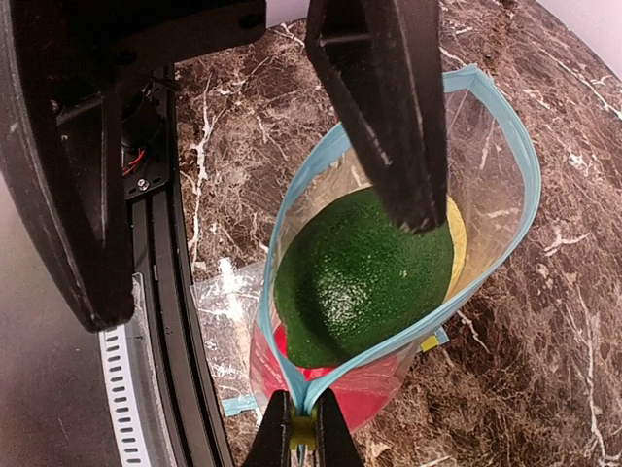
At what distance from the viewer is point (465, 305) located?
267mm

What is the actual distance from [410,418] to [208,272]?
0.755 ft

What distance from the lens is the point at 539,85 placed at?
1.142 ft

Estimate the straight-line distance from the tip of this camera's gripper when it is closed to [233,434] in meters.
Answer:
0.212

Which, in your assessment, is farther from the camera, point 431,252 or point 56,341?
point 56,341

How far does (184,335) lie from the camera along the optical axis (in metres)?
0.297

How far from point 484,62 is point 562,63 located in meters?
0.151

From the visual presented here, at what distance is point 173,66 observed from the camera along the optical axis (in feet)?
1.560

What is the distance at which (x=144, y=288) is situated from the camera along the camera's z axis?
1.056 ft

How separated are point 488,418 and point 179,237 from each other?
0.348 metres

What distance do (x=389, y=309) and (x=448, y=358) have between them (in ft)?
0.653

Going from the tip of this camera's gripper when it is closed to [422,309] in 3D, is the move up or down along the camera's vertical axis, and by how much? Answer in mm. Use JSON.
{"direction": "up", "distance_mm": 28}

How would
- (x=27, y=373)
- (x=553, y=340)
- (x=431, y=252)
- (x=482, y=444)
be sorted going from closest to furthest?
1. (x=431, y=252)
2. (x=482, y=444)
3. (x=553, y=340)
4. (x=27, y=373)

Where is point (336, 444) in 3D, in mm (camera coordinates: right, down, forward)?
(8, 47, 64)

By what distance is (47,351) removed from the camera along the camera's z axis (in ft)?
1.019

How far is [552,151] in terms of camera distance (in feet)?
1.010

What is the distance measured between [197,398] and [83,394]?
149mm

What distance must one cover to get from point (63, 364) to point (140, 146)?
0.287 m

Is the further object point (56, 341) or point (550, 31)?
point (550, 31)

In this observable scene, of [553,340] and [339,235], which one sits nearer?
[339,235]

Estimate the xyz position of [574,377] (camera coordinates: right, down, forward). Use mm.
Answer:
(254, 133, 217)

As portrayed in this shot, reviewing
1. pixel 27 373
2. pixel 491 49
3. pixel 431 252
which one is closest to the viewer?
pixel 431 252

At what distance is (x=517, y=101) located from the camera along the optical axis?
13.47 inches

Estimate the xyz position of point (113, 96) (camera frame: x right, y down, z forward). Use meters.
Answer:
(-0.049, -0.036, 0.072)

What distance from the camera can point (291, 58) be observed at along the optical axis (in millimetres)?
428

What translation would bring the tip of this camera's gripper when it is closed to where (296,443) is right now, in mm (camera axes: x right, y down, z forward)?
(-2, 6, -13)

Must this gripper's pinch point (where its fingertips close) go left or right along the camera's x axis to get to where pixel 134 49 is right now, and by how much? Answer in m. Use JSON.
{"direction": "left", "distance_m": 0.047}
